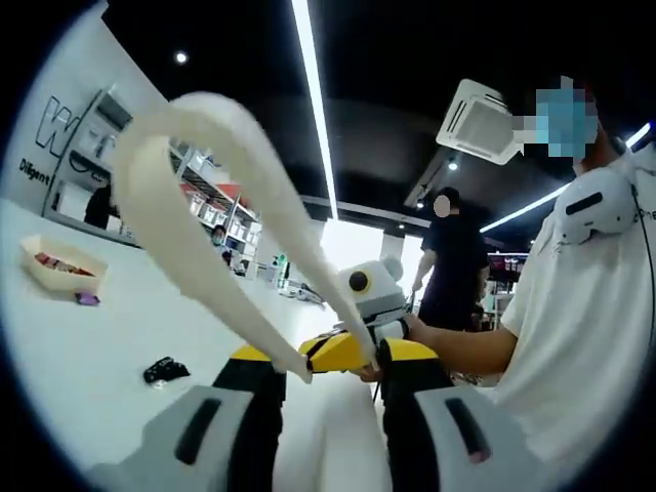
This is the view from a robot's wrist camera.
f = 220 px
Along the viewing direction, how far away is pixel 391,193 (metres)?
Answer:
Looks like 4.35 m.
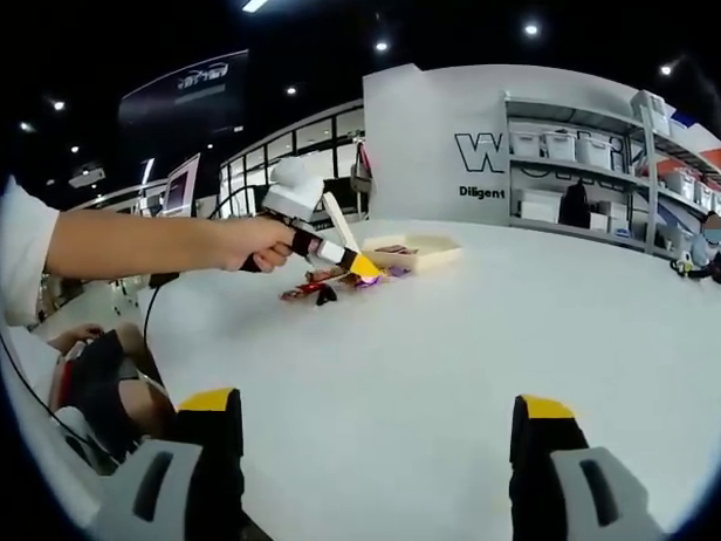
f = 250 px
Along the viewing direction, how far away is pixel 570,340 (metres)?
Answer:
Looks like 0.18 m.
